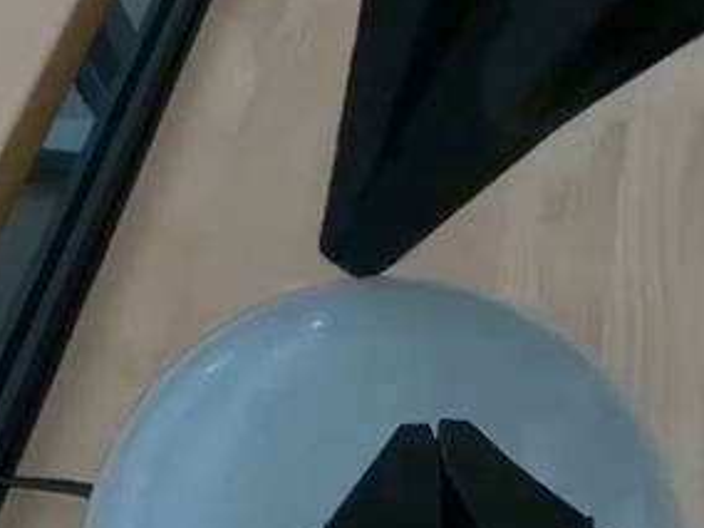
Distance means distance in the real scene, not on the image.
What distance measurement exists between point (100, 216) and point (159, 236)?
1.04 inches

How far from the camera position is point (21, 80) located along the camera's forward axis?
40.5 centimetres

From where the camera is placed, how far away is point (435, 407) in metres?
0.142

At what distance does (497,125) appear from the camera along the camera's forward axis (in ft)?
0.421

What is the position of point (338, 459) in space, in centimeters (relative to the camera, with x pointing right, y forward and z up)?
(-0.2, 13.8, -3.4)

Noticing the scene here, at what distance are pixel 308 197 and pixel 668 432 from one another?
0.172 meters

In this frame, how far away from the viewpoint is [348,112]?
13.4 cm

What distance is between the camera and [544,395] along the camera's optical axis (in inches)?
5.58

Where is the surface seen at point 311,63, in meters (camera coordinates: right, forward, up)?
(-0.019, 0.381, 0.092)

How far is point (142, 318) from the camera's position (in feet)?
1.092

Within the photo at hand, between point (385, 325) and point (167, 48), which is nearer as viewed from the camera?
point (385, 325)

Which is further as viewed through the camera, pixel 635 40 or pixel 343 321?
pixel 343 321

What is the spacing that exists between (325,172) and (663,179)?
139mm

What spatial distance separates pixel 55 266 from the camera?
1.092 feet

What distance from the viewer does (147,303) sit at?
0.336 meters

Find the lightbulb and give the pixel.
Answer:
(358, 452)

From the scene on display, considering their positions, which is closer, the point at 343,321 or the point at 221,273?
the point at 343,321

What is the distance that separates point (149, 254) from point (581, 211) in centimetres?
18.1
